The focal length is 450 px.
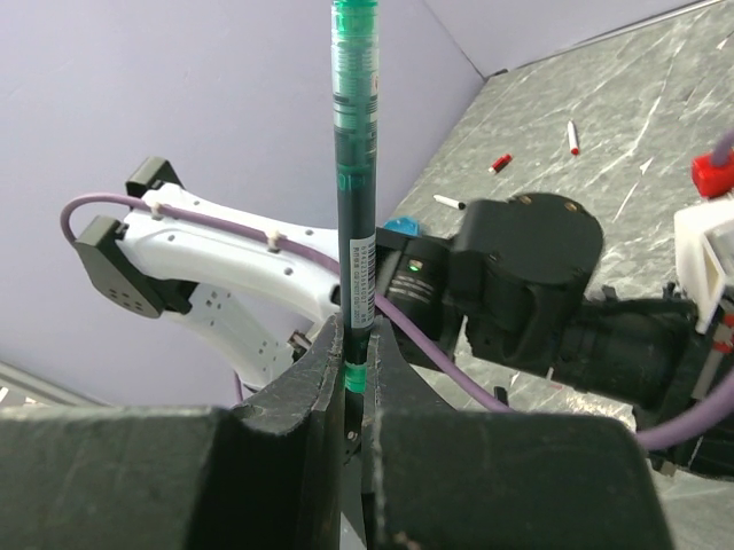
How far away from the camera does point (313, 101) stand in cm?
87.7

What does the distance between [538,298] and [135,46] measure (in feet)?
2.611

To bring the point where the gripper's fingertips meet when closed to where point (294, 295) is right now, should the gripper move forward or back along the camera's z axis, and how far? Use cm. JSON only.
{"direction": "forward", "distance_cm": 15.1}

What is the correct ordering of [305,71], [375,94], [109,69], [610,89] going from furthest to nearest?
[305,71] > [109,69] > [610,89] > [375,94]

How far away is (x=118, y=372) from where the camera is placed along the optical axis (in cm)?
78.3

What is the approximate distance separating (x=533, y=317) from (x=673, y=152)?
1.387ft

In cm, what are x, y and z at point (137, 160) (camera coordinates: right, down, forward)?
(-40.1, -18.8, 75.2)

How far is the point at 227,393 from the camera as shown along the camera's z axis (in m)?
0.880

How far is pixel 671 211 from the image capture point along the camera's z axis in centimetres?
46.6

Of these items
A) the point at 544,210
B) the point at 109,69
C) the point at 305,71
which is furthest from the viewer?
the point at 305,71

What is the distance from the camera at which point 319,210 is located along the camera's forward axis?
2.996 ft

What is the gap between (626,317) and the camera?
243 mm

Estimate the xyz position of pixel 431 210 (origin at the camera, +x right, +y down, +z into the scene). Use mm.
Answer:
(104, -116, 839)

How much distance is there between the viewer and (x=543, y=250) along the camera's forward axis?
8.13 inches

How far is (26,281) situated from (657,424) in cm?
84.5

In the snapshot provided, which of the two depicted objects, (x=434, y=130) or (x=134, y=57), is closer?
(x=134, y=57)

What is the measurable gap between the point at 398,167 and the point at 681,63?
532mm

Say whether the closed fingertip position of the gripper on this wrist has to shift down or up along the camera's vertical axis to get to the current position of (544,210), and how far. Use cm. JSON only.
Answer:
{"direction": "up", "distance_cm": 4.9}

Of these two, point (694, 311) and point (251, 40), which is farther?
point (251, 40)

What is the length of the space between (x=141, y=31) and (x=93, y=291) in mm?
435

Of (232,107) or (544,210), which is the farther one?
(232,107)

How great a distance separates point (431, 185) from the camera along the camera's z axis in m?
0.902

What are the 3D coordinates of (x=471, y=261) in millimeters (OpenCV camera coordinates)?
(46, -5, 218)

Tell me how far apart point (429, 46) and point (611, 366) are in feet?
2.999

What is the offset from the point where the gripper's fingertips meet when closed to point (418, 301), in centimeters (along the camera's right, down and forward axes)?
(3.0, -0.2, 11.3)

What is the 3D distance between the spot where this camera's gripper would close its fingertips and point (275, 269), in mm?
166

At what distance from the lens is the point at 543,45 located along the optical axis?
0.890 metres
